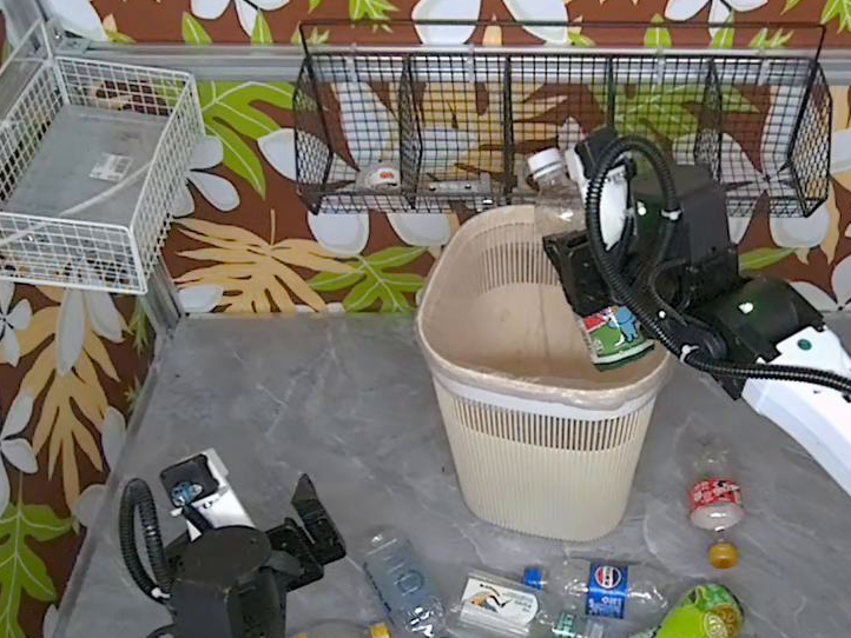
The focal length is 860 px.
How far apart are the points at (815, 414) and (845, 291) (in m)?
0.73
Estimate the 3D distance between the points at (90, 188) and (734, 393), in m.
0.66
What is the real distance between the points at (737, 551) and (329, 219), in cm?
67.4
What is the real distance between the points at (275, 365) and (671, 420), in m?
0.54
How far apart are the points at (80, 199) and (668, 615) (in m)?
0.72
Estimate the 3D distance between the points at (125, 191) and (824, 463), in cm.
70.0
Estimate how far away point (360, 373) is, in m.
1.16
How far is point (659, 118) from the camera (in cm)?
98.0
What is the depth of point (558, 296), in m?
0.99
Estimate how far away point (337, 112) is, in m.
1.00
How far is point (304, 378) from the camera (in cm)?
116.1
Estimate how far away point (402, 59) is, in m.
0.91
